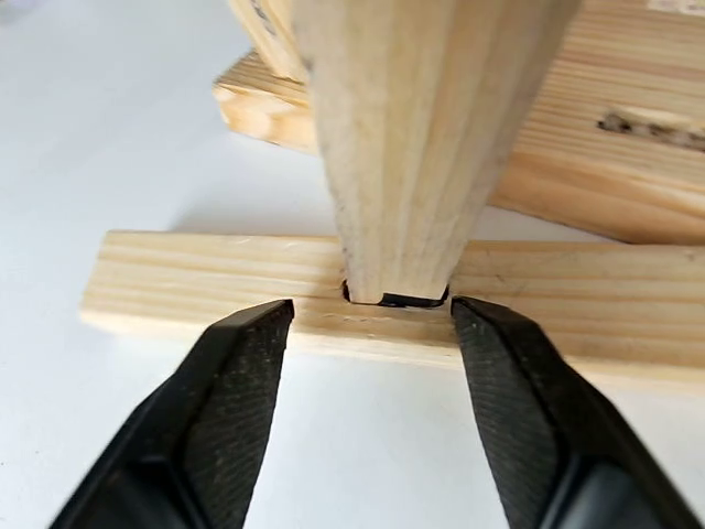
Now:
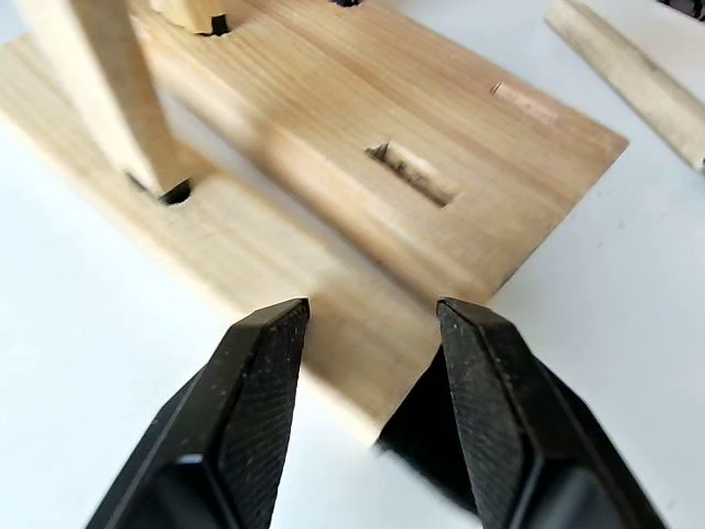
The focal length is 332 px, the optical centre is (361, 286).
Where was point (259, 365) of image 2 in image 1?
on the gripper
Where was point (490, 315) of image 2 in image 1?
on the gripper
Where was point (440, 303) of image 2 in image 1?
on the gripper
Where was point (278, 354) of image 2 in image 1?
on the gripper
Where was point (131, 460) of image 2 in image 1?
on the gripper
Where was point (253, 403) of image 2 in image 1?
on the gripper
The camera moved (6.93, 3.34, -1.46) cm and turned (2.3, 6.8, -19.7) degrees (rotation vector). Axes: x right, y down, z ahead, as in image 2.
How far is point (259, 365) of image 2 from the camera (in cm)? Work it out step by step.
In image 1: it moves with the camera, so can't triangulate
Estimated depth: about 6.4 cm
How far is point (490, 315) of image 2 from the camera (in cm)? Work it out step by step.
In image 1: it moves with the camera, so can't triangulate
Estimated depth: about 8.0 cm
